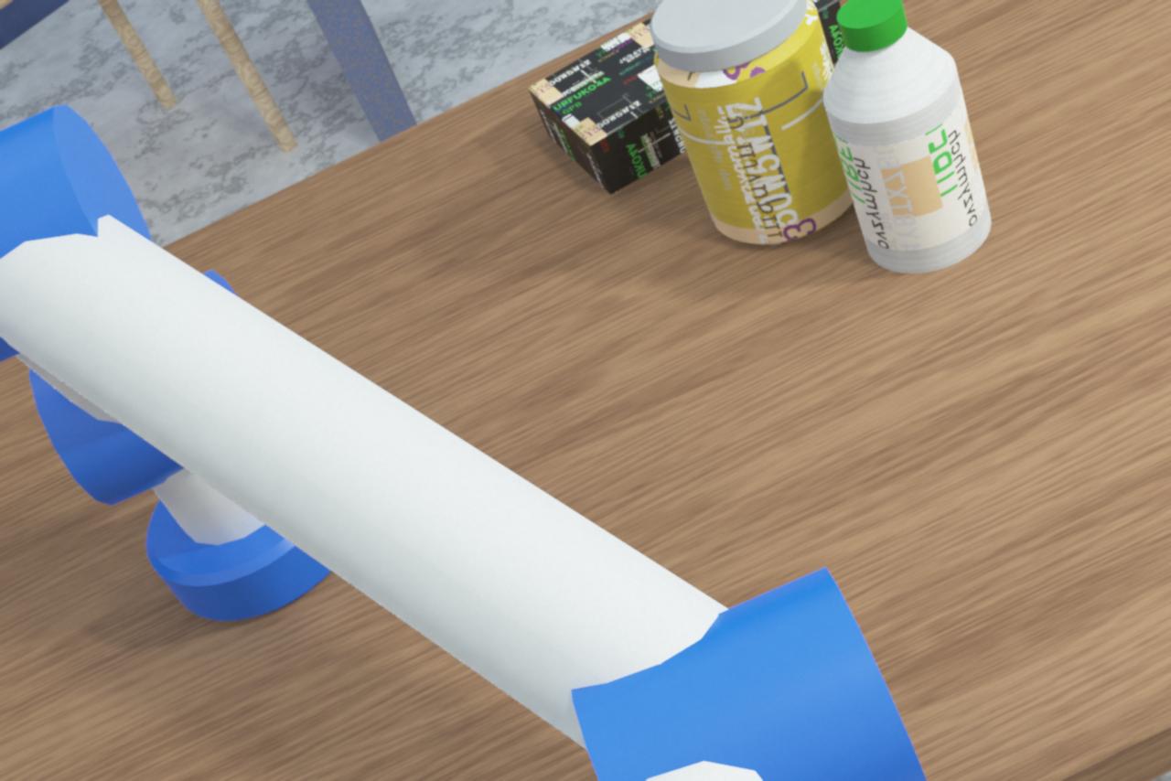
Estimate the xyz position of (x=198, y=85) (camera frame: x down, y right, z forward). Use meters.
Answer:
(-0.525, -0.667, 2.790)

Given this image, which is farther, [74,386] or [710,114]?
[710,114]

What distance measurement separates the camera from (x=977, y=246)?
2.633ft

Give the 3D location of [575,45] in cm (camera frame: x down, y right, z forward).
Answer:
(-51.9, -1.4, 243.6)

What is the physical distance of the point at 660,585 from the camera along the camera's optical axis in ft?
1.686

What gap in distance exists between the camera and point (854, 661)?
1.553ft

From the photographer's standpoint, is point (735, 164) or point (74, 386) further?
point (735, 164)

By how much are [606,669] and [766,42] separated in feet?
1.272

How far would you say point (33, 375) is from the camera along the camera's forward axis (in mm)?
727

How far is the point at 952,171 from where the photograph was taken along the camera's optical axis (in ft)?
2.525

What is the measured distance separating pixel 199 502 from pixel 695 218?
31.7 centimetres

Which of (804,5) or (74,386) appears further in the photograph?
(804,5)

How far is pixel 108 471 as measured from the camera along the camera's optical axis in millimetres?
729

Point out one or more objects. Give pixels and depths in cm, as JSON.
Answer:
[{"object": "jar", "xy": [753, 113], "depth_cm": 79.8}]

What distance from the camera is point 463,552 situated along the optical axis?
1.706 feet

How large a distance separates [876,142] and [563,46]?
1748 millimetres

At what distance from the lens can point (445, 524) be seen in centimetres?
52.4

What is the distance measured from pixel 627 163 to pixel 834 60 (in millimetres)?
142
